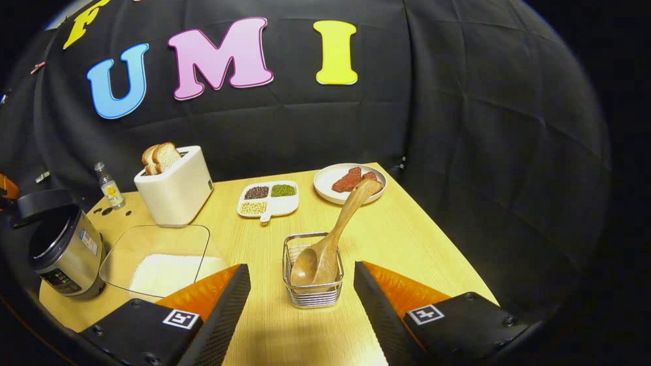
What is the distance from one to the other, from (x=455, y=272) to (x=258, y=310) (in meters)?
0.344

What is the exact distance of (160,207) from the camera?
1.273 ft

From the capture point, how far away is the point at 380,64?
69.8cm

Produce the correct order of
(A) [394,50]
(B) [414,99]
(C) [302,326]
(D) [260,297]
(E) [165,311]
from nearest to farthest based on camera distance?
(E) [165,311], (C) [302,326], (D) [260,297], (A) [394,50], (B) [414,99]

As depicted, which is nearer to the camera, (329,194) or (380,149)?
(329,194)

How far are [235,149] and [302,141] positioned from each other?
24.8 centimetres

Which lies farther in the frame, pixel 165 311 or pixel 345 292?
pixel 345 292

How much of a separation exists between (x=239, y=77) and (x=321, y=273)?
67.5 cm

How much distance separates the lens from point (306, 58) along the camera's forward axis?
611mm

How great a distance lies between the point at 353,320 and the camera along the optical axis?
0.238 meters

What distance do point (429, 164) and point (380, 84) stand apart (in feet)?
1.420

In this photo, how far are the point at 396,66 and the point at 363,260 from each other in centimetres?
82.5

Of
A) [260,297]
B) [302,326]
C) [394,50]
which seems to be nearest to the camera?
[302,326]

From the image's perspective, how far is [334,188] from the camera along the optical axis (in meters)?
0.574

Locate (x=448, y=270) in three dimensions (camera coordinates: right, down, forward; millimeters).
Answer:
(233, 183, 307)

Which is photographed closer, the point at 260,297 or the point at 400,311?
the point at 400,311

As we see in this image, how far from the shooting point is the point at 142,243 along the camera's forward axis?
292 millimetres

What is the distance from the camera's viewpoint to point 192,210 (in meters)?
0.461

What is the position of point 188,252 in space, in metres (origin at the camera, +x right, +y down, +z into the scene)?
(-0.265, 0.163, 0.329)

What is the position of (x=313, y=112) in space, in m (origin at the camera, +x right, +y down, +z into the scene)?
(-0.039, -0.287, 0.717)

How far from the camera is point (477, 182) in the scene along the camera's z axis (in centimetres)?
65.3

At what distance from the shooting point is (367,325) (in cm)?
22.9

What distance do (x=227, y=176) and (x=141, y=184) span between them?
387 mm
